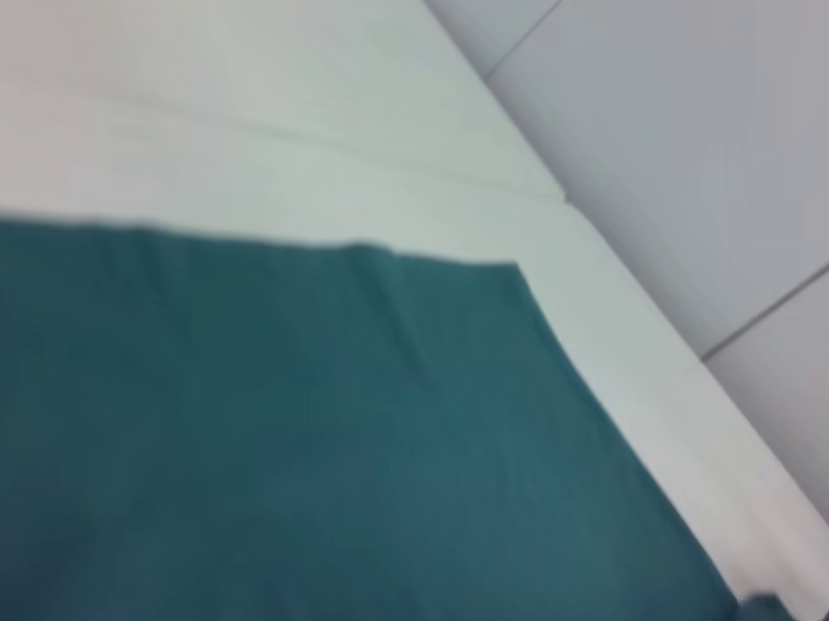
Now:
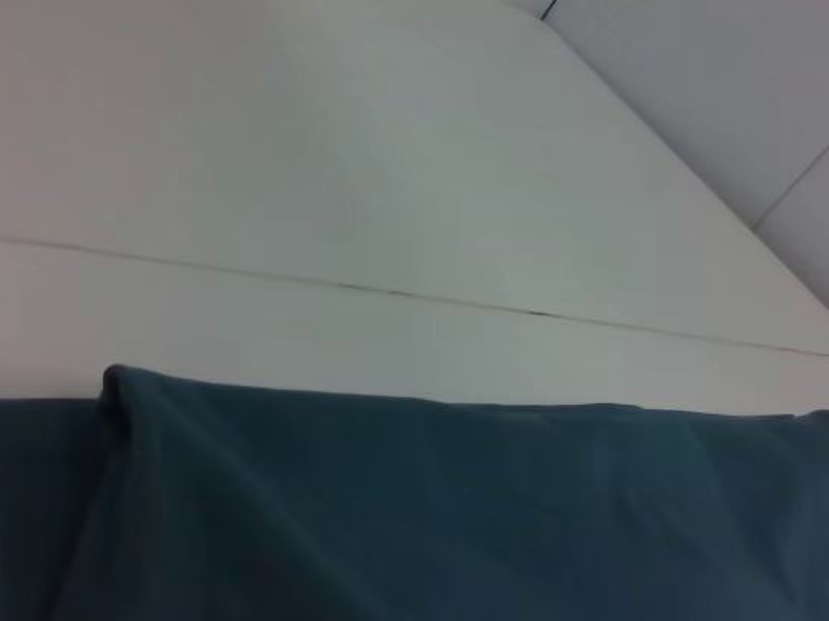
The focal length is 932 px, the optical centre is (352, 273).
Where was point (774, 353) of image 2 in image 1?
[485, 188]
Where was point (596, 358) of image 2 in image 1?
[330, 179]
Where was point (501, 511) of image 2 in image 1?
[233, 297]
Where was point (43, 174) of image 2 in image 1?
out of view
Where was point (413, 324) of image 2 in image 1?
[161, 135]
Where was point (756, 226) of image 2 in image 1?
[486, 79]
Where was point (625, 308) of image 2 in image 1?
[361, 140]
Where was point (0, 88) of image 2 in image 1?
out of view
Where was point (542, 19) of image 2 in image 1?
out of view
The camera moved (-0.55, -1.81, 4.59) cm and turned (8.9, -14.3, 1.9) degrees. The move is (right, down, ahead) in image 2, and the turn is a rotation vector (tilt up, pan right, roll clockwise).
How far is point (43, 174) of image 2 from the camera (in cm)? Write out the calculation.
Match in image 1: out of view, so can't triangulate
Depth ≈ 39.1 cm
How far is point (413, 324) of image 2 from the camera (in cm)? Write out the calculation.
Match in image 1: (161, 135)
Lens distortion: small
With the camera's turn undone = (161, 135) rotated by (-8.9, 14.3, -1.9) degrees = (395, 285)
Disparity in y = 285 - 324 = -39 px
Pixels from centre = 285 - 273 = 12 px
Depth = (focal length · move down - pixels from centre · move ahead) / disparity = (932 · (-1.81) - 12 · 4.59) / (-39) = (-1686.92 - 55.08) / (-39) = -1742 / (-39) = 44.7 cm
